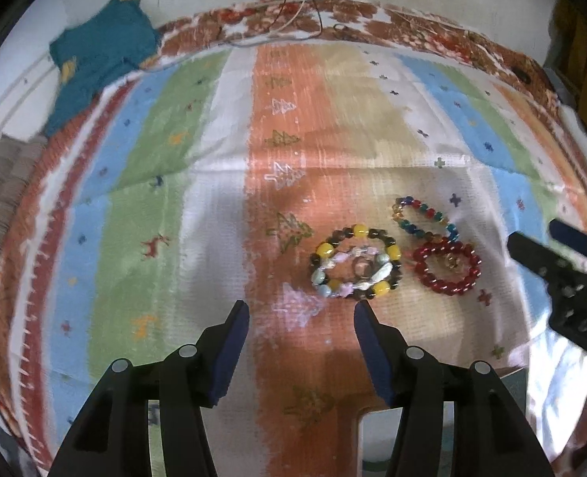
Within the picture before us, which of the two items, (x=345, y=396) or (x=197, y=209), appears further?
(x=197, y=209)

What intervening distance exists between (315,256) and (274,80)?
1.013ft

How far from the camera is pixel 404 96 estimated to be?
0.323 meters

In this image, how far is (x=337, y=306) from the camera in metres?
0.192

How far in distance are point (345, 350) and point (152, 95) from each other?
519 mm

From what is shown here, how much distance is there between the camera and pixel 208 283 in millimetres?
197

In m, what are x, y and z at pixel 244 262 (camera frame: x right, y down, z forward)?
(-0.043, 0.020, 0.206)

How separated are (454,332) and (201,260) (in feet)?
0.795

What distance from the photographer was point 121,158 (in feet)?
0.914

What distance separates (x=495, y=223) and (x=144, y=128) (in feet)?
1.688

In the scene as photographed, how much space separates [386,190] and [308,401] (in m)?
0.214

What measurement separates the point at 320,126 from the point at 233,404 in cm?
31.1

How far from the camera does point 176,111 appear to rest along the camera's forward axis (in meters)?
0.315

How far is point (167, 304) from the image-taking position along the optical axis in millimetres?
189

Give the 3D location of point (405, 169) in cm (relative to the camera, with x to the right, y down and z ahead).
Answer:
(12.8, -8.0, 25.0)

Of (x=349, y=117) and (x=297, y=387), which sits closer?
(x=297, y=387)

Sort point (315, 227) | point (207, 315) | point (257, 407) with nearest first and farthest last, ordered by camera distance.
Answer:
point (257, 407), point (207, 315), point (315, 227)

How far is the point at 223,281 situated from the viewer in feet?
0.649

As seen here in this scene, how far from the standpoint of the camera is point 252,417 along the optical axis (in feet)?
0.472

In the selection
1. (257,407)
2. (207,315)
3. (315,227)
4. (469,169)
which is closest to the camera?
(257,407)

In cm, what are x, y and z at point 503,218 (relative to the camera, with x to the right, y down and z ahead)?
(26.5, -2.9, 22.0)

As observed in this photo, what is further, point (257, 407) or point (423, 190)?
point (423, 190)

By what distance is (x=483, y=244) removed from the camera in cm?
20.8
